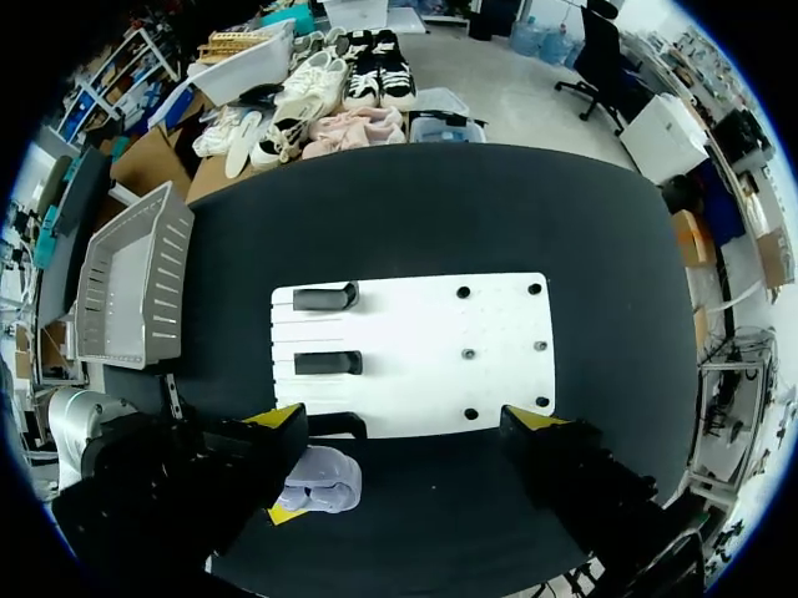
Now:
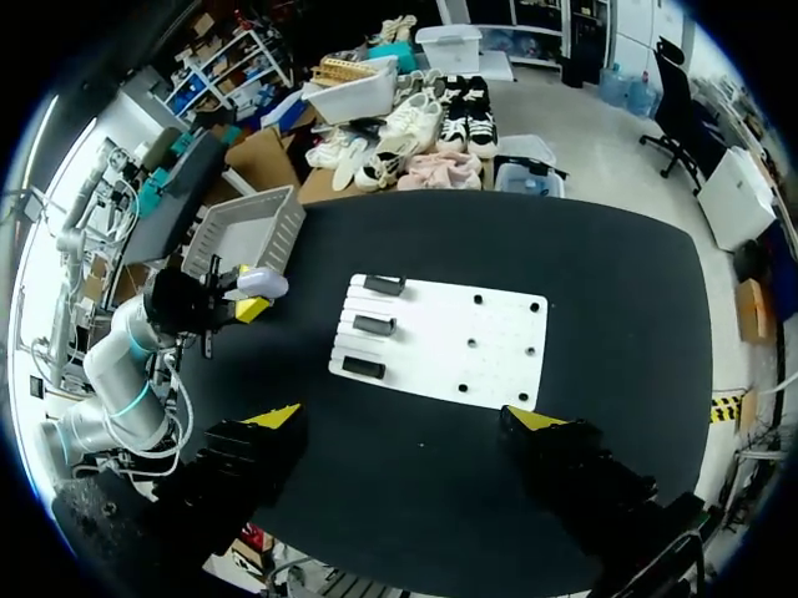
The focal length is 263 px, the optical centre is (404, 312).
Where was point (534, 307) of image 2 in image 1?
[533, 288]
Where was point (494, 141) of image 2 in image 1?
[412, 92]
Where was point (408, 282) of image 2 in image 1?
[360, 285]
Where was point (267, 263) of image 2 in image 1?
[156, 301]
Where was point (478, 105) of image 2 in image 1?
[390, 57]
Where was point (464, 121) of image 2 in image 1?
[376, 74]
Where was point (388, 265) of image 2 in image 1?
[322, 267]
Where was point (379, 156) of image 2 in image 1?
[278, 125]
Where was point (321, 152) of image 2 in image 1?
[209, 138]
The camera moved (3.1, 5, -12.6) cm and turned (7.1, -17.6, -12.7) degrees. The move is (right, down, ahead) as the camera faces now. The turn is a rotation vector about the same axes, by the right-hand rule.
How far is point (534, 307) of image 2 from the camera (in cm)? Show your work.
Match in image 1: (533, 288)
Lens distortion: too large to triangulate
Depth ≈ 32.4 cm
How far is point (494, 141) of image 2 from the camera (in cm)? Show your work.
Match in image 1: (412, 92)
Lens distortion: too large to triangulate
Depth ≈ 69.0 cm
